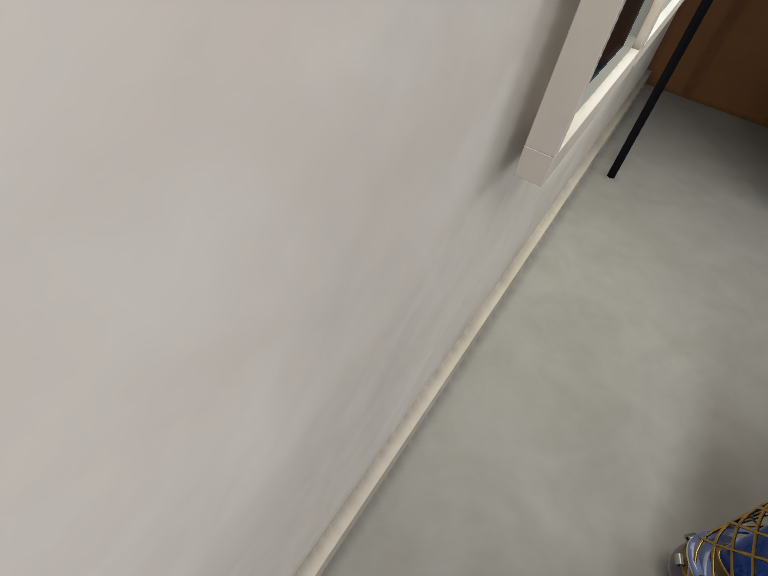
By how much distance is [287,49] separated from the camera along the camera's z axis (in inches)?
14.10

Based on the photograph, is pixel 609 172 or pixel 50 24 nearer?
pixel 50 24

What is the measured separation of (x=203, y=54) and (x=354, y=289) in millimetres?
450

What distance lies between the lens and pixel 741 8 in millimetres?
4130

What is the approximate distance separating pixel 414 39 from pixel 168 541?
2.023ft

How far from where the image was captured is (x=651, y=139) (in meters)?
3.99

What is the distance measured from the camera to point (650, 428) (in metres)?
2.11

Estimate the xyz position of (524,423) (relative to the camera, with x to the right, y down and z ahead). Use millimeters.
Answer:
(563, 543, 2038)

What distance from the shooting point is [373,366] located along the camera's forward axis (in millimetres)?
1049

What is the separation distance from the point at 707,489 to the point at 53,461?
2270mm

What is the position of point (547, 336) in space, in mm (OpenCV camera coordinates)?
(765, 227, 2382)

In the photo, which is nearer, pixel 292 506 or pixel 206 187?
pixel 206 187

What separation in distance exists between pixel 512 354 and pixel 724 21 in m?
3.90

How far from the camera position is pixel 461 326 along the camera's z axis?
2.01 m

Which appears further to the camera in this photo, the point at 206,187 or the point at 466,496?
the point at 466,496

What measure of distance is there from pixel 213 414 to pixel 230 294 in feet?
0.52

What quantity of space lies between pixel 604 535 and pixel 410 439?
743 millimetres

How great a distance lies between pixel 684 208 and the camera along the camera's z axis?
131.82 inches

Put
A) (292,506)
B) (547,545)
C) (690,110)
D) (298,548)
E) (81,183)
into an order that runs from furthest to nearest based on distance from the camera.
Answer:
(690,110)
(547,545)
(298,548)
(292,506)
(81,183)

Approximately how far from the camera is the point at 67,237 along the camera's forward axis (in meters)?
0.28

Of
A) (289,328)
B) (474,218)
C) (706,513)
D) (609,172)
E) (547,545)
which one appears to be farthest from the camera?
(609,172)

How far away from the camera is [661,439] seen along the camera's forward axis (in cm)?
208.1

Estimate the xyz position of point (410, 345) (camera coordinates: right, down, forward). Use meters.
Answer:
(0.067, 0.145, 1.286)
